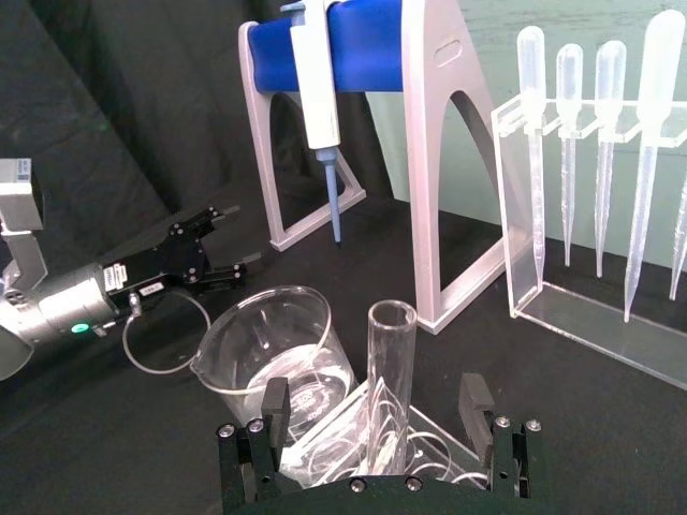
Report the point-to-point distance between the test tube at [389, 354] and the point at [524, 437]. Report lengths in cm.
5.2
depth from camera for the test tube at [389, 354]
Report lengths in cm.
15.8
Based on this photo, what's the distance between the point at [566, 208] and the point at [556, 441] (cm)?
16.0
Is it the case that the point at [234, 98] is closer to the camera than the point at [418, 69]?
no
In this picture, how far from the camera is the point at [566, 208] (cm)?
29.6
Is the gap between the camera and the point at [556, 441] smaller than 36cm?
yes
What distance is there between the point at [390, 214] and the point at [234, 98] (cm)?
44.0
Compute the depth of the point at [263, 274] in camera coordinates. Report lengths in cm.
56.1
